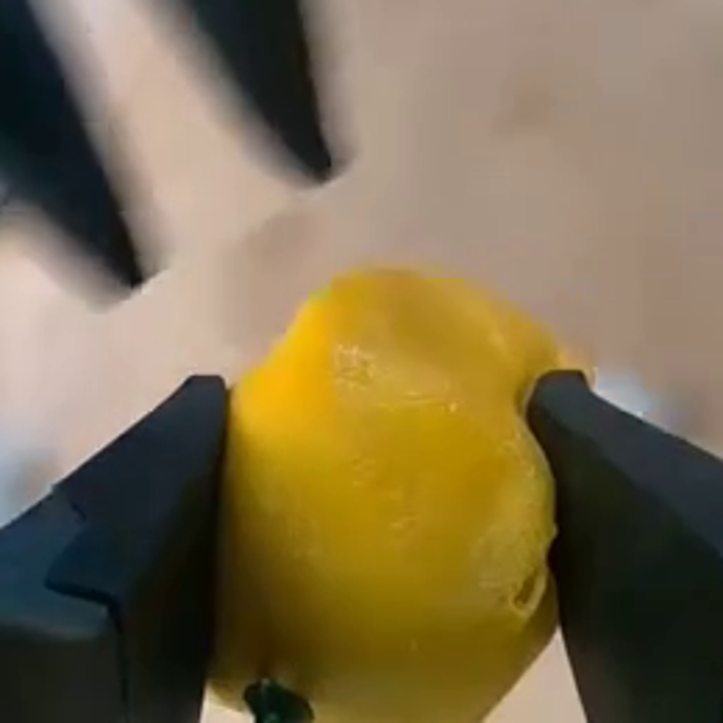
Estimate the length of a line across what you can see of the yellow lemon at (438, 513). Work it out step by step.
Real span ≈ 3.3 cm
Edge pixels: (223, 495), (556, 524)
Span in the image = √((556 - 223)² + (524 - 495)²) = 334 px
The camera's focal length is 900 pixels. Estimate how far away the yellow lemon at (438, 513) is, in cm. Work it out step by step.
Depth = focal length × real span / span in the image = 900 × 3.3 / 334 = 8.9 cm
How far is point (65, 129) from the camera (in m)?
0.165
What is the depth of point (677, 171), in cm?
24.4
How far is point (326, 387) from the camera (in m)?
0.091
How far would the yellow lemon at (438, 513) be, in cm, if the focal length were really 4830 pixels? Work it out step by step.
Depth = focal length × real span / span in the image = 4830 × 3.3 / 334 = 47.7 cm
